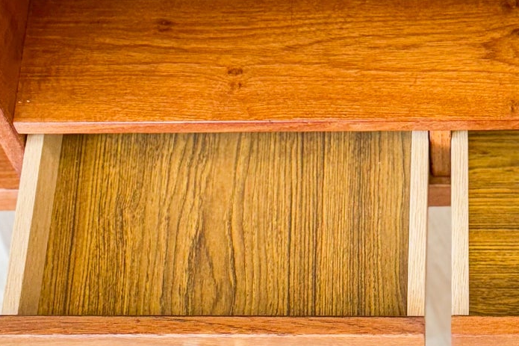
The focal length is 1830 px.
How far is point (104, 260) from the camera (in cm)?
146.3
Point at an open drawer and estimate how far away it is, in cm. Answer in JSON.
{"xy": [218, 252], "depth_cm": 146.9}
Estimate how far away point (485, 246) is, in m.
1.46
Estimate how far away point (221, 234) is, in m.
1.48
